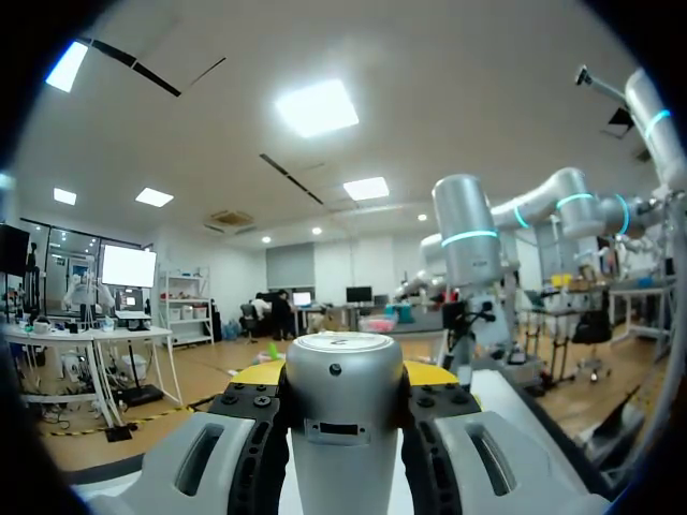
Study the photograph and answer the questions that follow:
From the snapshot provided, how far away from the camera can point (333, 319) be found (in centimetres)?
380.1

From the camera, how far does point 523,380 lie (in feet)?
4.389

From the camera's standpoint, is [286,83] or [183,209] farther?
[183,209]

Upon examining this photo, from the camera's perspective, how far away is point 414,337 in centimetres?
152.5

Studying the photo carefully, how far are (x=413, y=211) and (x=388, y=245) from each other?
1102 millimetres

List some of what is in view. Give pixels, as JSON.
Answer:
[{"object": "probe", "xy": [344, 428]}]

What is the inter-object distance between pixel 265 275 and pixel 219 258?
135.3cm

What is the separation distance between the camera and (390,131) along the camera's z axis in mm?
2074

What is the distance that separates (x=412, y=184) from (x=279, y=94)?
238.1 centimetres

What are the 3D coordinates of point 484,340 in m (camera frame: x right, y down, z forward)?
(0.200, 0.111, 0.279)

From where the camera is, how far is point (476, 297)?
0.999 feet

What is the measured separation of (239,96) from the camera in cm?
136.3

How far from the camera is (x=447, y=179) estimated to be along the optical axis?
0.348m

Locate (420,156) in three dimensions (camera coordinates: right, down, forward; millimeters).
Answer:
(894, -1363, 2513)

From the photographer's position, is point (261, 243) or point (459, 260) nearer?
point (459, 260)

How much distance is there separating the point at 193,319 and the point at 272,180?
3.246 m

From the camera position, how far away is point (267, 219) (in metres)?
4.273

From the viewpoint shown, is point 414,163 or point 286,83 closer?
point 286,83
